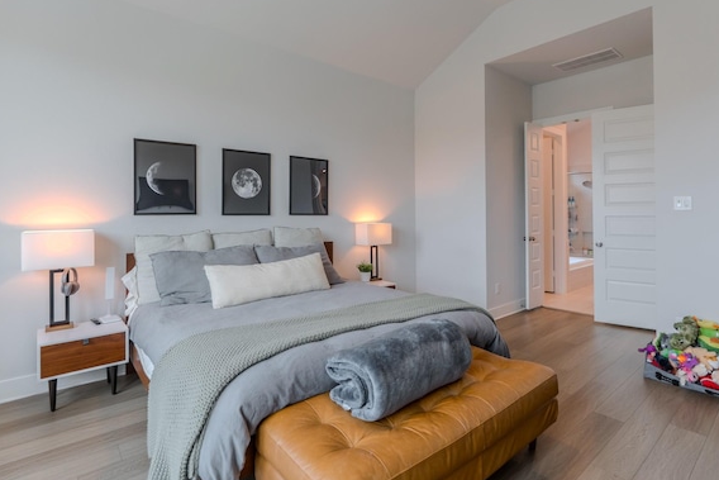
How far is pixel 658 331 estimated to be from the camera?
303 cm

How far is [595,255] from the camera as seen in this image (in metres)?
4.12

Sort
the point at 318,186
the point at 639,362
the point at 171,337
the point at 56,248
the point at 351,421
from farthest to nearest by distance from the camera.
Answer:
the point at 318,186, the point at 639,362, the point at 56,248, the point at 171,337, the point at 351,421

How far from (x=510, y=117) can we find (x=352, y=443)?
4.31 m

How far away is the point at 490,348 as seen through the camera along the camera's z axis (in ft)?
7.74

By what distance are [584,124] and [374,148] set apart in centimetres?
511

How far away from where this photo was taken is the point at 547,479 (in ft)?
5.62

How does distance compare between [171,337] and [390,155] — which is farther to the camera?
[390,155]

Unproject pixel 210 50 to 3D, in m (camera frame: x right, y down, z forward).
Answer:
(-1.29, -1.65, 3.33)

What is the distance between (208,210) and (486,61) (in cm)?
331

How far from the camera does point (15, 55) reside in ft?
8.51

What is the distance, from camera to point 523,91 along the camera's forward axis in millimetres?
4747

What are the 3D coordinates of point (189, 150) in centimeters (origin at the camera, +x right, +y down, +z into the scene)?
(-143, -76, 325)

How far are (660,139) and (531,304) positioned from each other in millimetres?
2377

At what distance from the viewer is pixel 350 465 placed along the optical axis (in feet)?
3.92

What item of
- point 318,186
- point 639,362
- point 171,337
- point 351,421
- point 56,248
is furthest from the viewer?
point 318,186

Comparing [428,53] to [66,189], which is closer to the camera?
[66,189]

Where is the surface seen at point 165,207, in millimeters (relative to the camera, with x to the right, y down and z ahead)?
(-1584, -270, 3160)

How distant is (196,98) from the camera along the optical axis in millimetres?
3287

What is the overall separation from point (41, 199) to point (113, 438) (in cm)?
170

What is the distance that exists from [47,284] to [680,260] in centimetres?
475

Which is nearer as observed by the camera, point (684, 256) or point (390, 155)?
point (684, 256)

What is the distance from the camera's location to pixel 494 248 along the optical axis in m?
4.34
